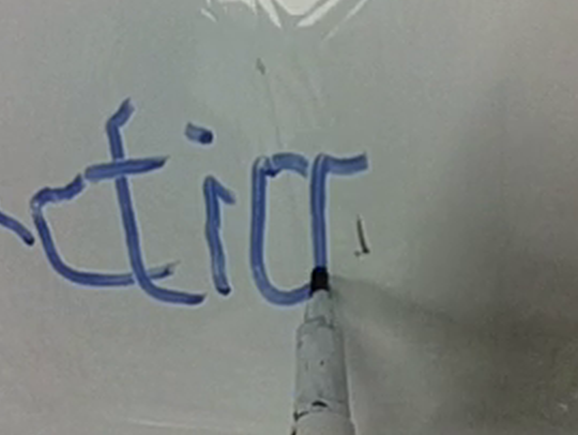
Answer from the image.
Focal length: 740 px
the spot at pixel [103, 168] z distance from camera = 13.5 cm
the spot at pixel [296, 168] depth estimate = 12.7 cm
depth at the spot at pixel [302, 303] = 13.8 cm
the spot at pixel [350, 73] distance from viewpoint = 11.7 cm
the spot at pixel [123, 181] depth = 13.5 cm
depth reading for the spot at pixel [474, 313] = 13.2 cm
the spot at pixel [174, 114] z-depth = 12.7 cm
